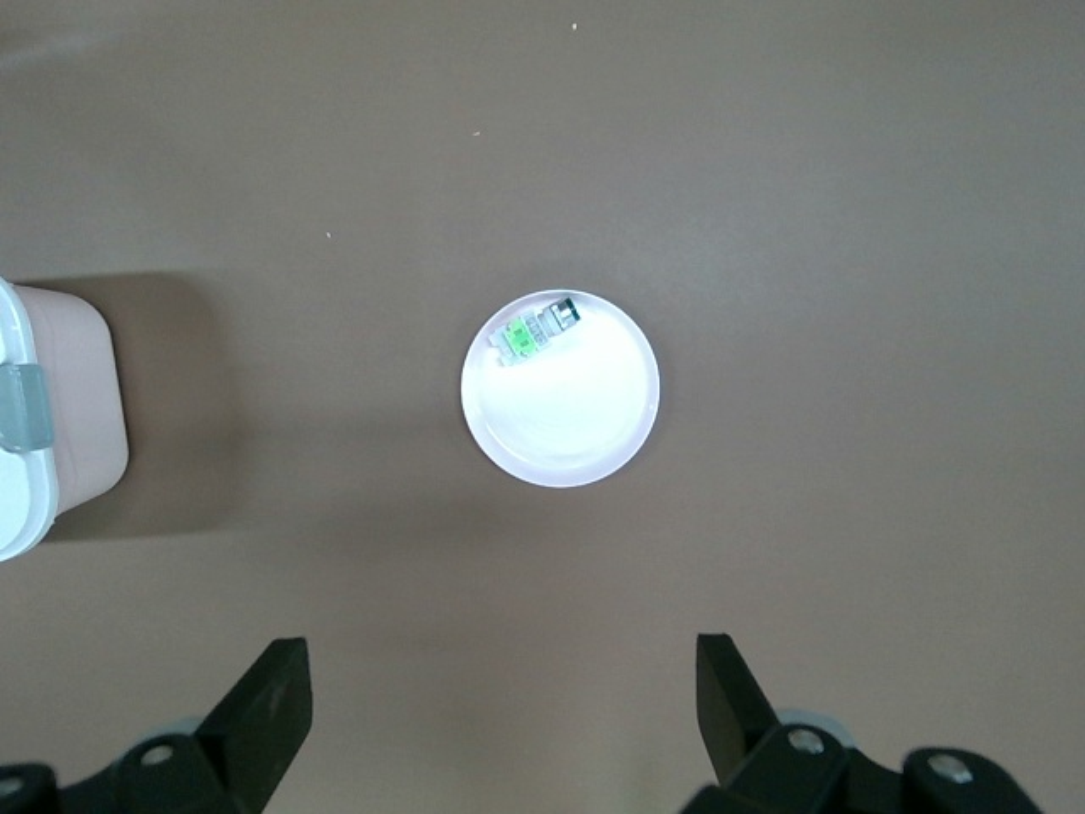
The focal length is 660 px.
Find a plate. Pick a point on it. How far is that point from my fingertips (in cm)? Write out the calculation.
Where the fingertips would meet: at (502, 648), depth ≈ 16.4 cm
Plate: at (563, 416), depth ≈ 62.9 cm
Forward = object depth - fingertip depth = 62.9 - 16.4 = 46.5 cm
Right of the fingertips ≈ 2.8 cm
Down from the fingertips ≈ -5.3 cm
Distance = √(forward² + right² + down²) = √(46.5² + 2.8² + (-5.3)²) = 46.9 cm
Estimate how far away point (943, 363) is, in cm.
61.7
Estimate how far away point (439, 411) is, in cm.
63.4
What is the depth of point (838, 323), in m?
0.614
